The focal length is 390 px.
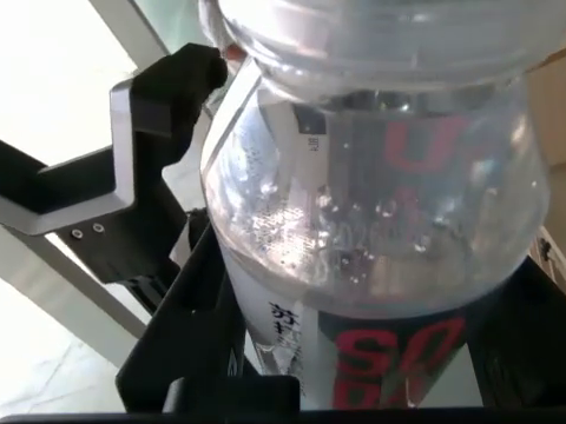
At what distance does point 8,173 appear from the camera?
0.949 feet

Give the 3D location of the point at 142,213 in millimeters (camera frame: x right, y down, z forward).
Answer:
(-98, 1, 276)

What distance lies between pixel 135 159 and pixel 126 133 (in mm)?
19

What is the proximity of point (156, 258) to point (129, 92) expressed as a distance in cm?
14.1

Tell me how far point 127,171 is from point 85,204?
54 millimetres

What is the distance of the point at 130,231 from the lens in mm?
283

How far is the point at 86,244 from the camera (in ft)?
0.970

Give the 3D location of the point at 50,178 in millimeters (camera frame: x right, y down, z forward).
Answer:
(-168, -24, 290)

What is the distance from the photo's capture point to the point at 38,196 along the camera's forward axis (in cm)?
29.3

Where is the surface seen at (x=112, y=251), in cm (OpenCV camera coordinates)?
(-12.7, 3.0, 29.9)

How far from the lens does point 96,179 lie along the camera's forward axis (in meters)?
0.277

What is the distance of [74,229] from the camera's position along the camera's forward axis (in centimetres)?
28.4

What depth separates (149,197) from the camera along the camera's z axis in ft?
0.884

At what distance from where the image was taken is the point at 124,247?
0.968 feet

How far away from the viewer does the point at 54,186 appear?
29.0cm

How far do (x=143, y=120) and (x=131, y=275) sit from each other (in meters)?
0.151
